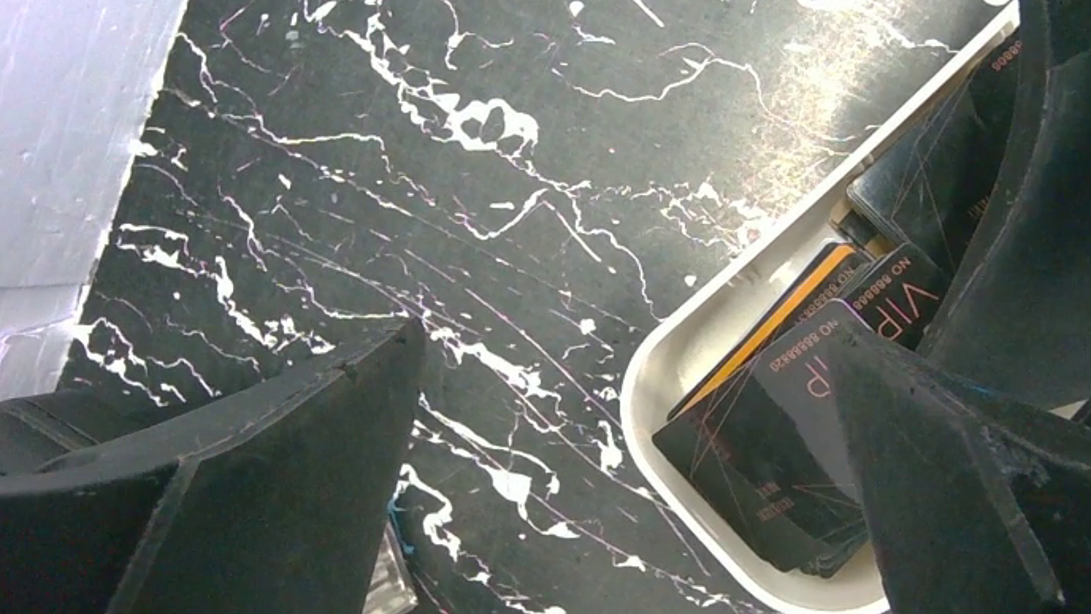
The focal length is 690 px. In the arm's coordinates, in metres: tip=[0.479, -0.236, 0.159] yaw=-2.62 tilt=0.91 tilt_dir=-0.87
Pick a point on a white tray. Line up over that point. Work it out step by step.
White tray: pixel (777, 589)
Where the gripper would land: (701, 303)
Offset right in the image: about 0.032 m
Offset up in the image: about -0.083 m
Image right, in the arm's axes = (cos(yaw), sin(yaw)) = (cos(-2.62), sin(-2.62)) = (-0.867, -0.498)
Image up, in the arm's axes = (-sin(yaw), cos(yaw)) = (0.498, -0.867)
Move = offset right * image right + offset up * image up = 0.032 * (-0.867, -0.498) + (-0.083) * (0.498, -0.867) = (-0.069, 0.056) m
Goal = tip + move = (0.479, -0.236) + (-0.069, 0.056) = (0.410, -0.180) m
Distance to move = sqrt((-0.069)^2 + 0.056^2) = 0.089 m
Lined up before moving (within 0.02 m)? 0.089 >= 0.02, so no
